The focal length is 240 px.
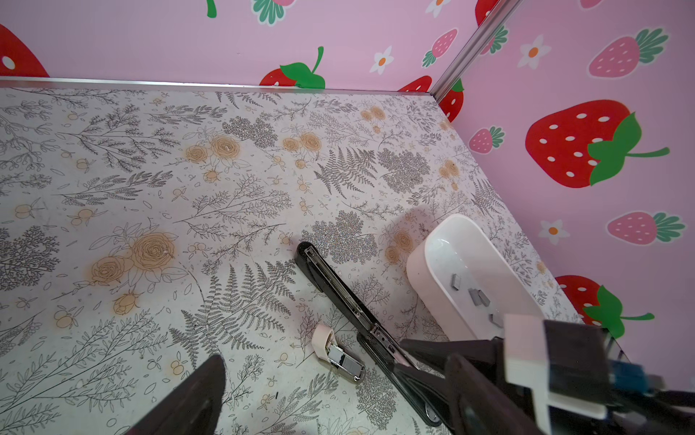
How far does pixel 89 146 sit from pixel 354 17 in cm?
46.0

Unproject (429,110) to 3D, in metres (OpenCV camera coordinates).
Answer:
(0.256, -0.305, 0.676)

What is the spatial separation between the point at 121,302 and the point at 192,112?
10.56 inches

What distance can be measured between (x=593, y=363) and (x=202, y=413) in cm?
18.7

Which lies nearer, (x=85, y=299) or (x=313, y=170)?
(x=85, y=299)

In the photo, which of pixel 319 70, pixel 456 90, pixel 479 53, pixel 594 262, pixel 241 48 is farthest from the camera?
pixel 456 90

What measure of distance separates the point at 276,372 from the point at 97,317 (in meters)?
0.186

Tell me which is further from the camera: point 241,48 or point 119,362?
point 241,48

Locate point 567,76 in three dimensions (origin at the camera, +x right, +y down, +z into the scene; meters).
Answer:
(0.503, -0.310, 0.532)

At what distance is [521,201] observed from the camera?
65.7cm

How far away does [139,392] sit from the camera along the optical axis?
0.750ft

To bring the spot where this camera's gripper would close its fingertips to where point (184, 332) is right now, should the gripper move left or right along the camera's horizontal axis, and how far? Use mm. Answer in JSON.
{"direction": "left", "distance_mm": 164}

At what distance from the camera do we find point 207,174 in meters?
0.344

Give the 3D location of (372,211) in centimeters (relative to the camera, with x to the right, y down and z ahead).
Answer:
(6.3, -2.7, 43.7)

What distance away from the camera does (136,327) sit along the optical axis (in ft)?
0.811

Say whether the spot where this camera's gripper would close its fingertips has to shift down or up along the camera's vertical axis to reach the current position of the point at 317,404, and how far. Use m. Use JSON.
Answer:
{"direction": "down", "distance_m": 0.140}

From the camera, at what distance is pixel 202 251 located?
0.300 meters

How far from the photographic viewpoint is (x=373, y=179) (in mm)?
472

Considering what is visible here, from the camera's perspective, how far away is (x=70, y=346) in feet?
0.731

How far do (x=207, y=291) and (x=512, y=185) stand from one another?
0.760 metres

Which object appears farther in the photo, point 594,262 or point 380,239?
point 594,262

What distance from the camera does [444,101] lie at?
0.766 meters

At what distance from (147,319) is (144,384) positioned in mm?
56

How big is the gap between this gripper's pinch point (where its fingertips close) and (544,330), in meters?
0.137

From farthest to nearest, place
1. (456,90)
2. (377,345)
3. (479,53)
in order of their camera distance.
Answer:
(456,90)
(479,53)
(377,345)

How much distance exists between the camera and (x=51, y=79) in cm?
32.4

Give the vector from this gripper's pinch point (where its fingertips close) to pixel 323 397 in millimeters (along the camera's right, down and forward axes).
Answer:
(-16, 137, 193)
